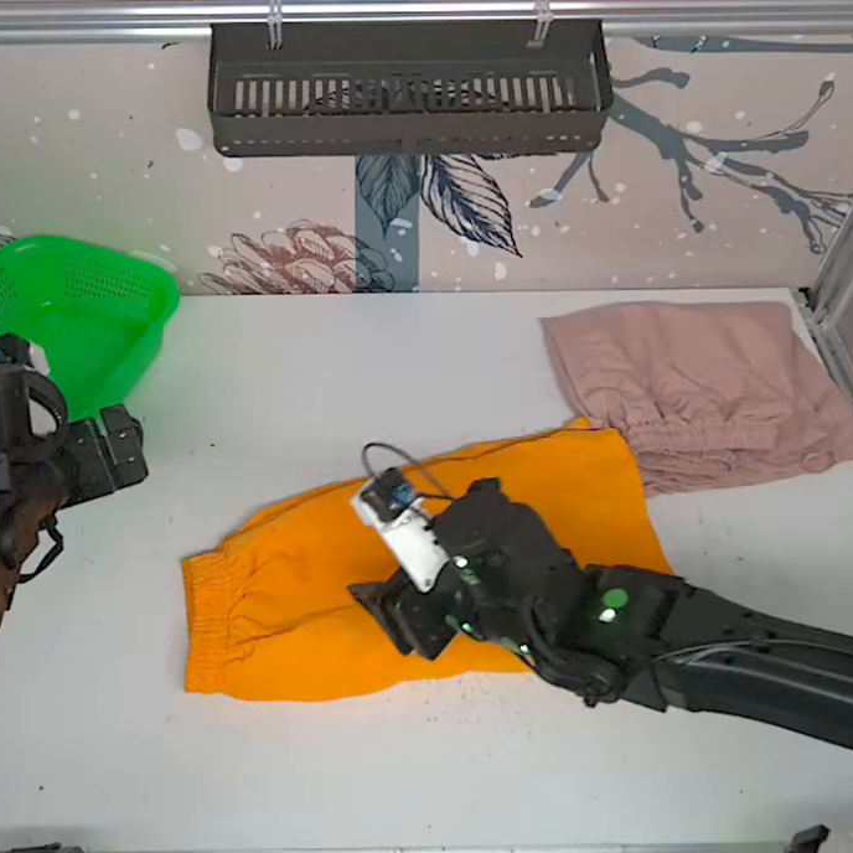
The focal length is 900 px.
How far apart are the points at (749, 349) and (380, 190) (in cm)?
50.3
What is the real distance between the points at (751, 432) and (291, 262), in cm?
61.4
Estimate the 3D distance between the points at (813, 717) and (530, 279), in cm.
81.9
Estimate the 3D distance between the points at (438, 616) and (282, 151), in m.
0.499
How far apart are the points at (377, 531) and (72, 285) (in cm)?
67.9
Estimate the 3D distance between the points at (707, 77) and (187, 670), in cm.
85.5
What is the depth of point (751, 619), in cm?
53.8
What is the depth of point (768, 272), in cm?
121.8
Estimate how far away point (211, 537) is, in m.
0.983
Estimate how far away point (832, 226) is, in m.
1.181
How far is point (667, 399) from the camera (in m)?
1.080
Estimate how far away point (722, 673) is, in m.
0.524
